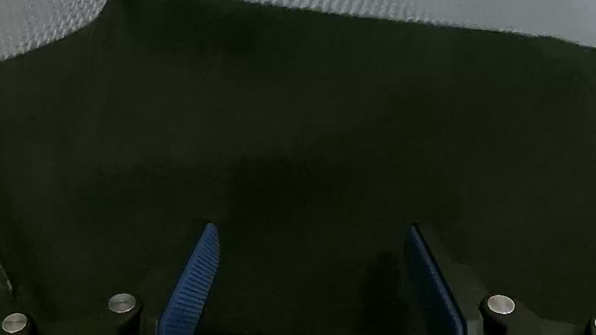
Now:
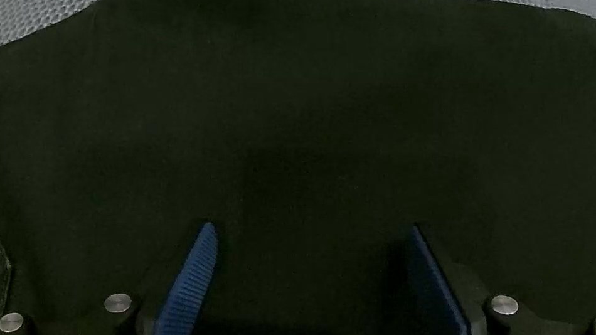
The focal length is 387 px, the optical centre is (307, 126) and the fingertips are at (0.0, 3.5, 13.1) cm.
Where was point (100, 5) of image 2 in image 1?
[97, 25]
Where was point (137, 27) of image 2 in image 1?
[134, 47]
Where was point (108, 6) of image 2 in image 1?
[104, 26]
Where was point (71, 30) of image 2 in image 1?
[68, 48]
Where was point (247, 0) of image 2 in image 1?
[241, 25]
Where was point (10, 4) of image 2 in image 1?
[6, 18]
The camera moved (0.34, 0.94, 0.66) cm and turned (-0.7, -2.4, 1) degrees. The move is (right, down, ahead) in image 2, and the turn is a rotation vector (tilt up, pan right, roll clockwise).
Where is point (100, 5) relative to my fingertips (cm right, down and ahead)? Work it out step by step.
Same point in image 1: (97, 25)
Lens distortion: too large to triangulate
Depth by eye ≈ 14.9 cm
Right of the camera ≈ -9.2 cm
Down from the camera ≈ -5.4 cm
Offset = (right, down, depth) - fingertips = (-9.2, -5.4, 14.9) - (0.0, 3.5, 13.1) = (-9.2, -8.9, 1.8) cm
Between the fingers? no
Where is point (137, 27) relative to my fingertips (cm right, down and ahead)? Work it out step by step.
Same point in image 1: (134, 47)
Lens distortion: too large to triangulate
Depth by eye ≈ 14.6 cm
Right of the camera ≈ -7.1 cm
Down from the camera ≈ -4.1 cm
Offset = (right, down, depth) - fingertips = (-7.1, -4.1, 14.6) - (0.0, 3.5, 13.1) = (-7.1, -7.6, 1.5) cm
Between the fingers? no
